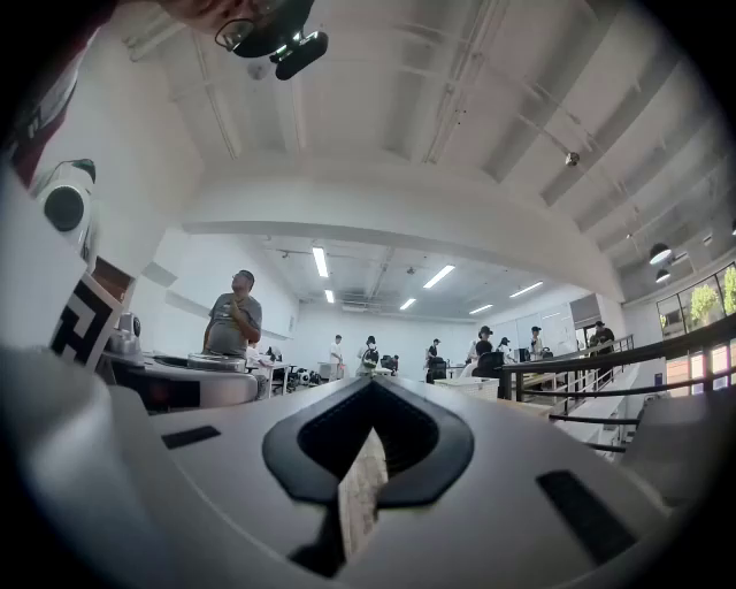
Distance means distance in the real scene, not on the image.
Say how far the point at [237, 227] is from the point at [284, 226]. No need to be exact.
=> around 0.5 metres
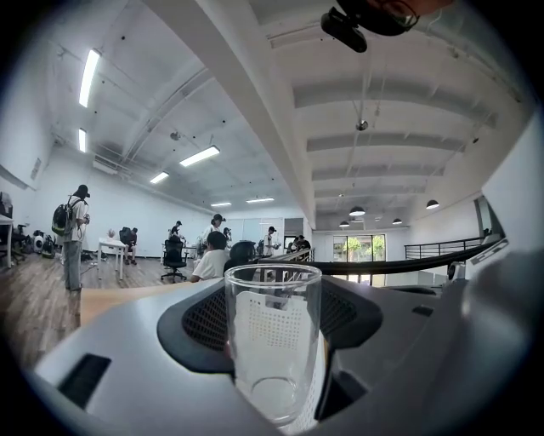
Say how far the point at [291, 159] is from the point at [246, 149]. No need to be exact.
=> around 2.3 metres
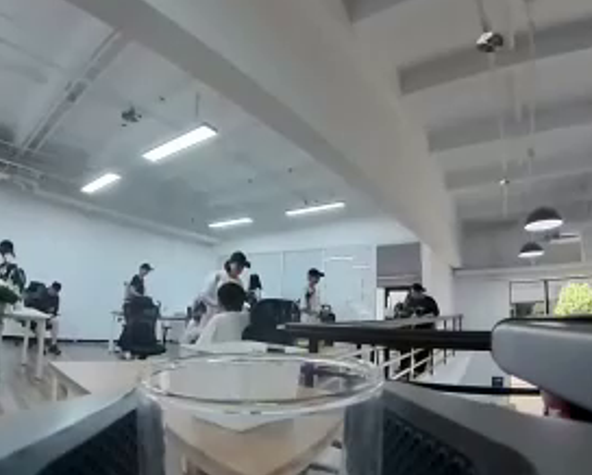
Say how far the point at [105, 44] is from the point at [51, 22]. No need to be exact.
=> around 0.6 metres
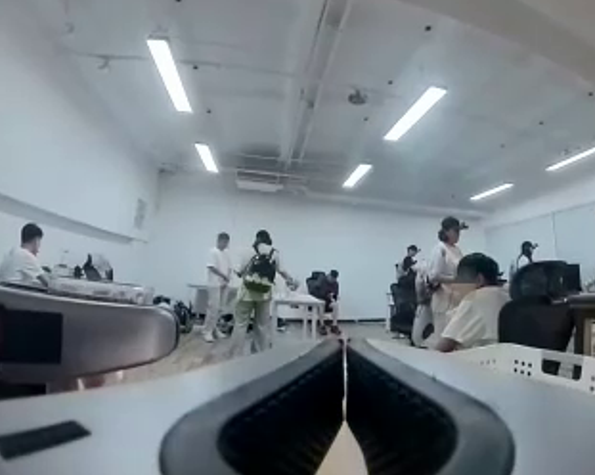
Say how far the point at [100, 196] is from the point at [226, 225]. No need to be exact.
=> around 2.5 metres
